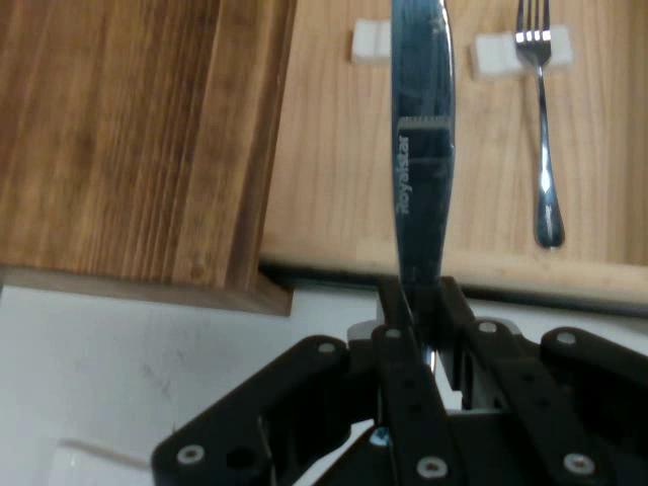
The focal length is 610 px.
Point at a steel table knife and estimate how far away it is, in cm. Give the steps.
Pixel: (420, 162)
Edges: (392, 155), (454, 155)
Size in pixels = 454 − 392 = 62 px
Real size ≈ 1.7 cm
Depth = focal length × real size / size in pixels = 610 × 1.7 / 62 = 16.7 cm
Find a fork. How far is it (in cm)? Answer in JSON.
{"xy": [543, 122], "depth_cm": 48.0}
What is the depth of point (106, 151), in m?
0.403
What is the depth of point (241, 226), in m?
0.381
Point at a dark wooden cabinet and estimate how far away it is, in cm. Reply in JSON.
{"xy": [131, 142], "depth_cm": 40.2}
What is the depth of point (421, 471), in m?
0.092
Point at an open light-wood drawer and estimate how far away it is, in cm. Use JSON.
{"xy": [325, 203], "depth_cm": 49.1}
